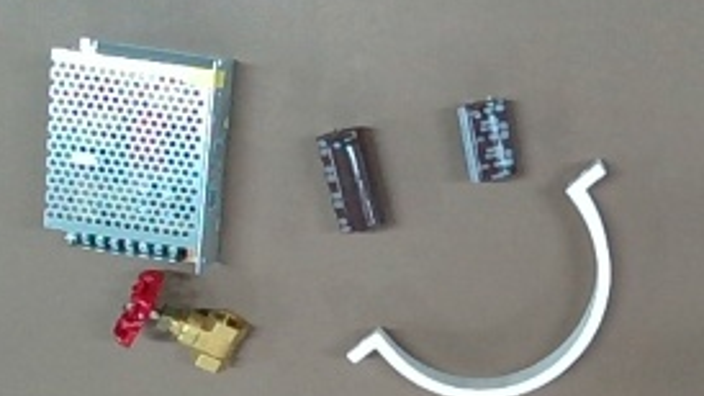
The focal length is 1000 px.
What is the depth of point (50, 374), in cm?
66.5
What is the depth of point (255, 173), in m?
0.631
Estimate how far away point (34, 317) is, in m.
0.658
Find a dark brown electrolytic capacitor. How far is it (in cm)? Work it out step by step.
Location: (343, 150)
Edges: (340, 129), (362, 229)
Apparent size = √((362 − 340)² + (229 − 129)²) = 102 px
Actual size ≈ 6.2 cm
Depth = focal length × actual size ÷ apparent size = 1000 × 6.2 ÷ 102 = 60.8 cm
